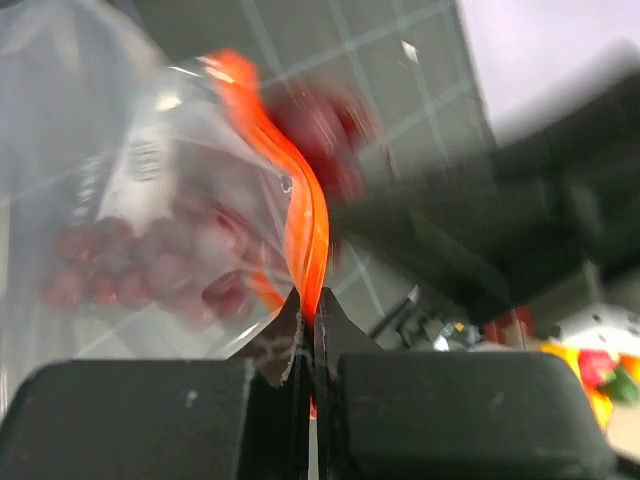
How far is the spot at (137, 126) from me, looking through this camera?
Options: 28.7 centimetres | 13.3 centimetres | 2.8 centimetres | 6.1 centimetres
28.7 centimetres
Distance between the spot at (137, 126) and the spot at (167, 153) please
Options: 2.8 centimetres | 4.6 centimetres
2.8 centimetres
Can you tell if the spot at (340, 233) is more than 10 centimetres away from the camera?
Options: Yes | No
Yes
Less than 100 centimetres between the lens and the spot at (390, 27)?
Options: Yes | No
Yes
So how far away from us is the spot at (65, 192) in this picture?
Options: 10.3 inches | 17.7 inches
10.3 inches
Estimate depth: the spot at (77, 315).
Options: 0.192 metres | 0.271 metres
0.271 metres
